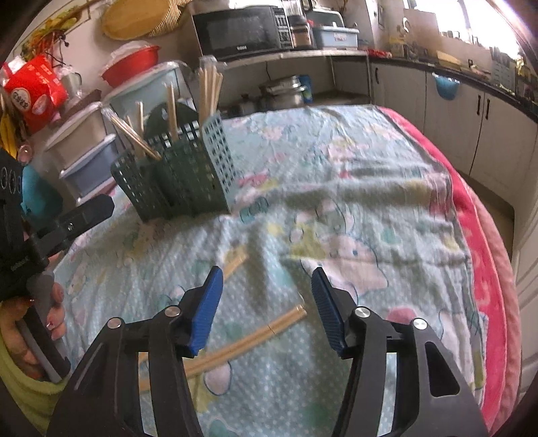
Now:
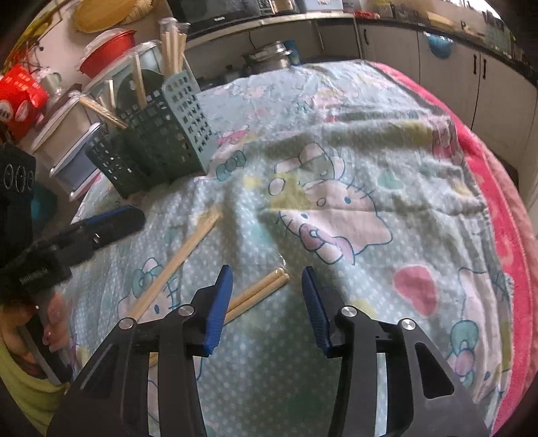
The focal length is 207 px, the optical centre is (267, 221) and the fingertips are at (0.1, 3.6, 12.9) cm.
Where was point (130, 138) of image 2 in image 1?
[161, 169]
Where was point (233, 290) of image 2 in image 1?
[259, 321]
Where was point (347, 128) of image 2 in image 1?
[359, 186]
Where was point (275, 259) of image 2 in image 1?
[295, 298]
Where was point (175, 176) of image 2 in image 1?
[199, 211]
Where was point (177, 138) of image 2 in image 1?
[207, 178]
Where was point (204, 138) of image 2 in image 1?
[230, 179]
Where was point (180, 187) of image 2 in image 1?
[205, 223]
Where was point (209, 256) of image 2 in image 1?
[237, 292]
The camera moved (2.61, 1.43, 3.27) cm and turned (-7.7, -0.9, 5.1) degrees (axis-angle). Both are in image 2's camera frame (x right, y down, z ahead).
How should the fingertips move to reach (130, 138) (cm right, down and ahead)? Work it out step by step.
In image 1: (161, 169)
Lens distortion: too large to triangulate
Estimated depth ~ 19.5 cm
Right of the camera ~ -16.5 cm
Down from the camera ~ -10.0 cm
Offset = (right, down, depth) - fingertips = (-16.5, -10.0, 19.5) - (0.1, 3.6, 12.9) = (-16.6, -13.6, 6.6) cm
Would the fingertips close on that exact spot? no
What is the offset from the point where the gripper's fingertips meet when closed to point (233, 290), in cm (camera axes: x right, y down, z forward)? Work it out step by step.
In image 1: (259, 321)
Lens distortion: small
With the camera's turn undone = (259, 321) rotated by (7.7, 0.9, -5.1) degrees = (270, 289)
Disparity in x = 270 - 233 = 37 px
Pixels from centre = 270 - 267 = 3 px
Depth = (focal length * move right - pixels from centre * move ahead) / disparity = (207 * 2.61 - 3 * 3.27) / 37 = (540.27 - 9.81) / 37 = 530.46 / 37 = 14.3 cm
Right of the camera ~ -2.4 cm
Down from the camera ~ 5.0 cm
Offset = (right, down, depth) - fingertips = (-2.4, 5.0, 14.3) - (0.1, 3.6, 12.9) = (-2.5, 1.4, 1.4) cm
Would the fingertips close on that exact spot? maybe
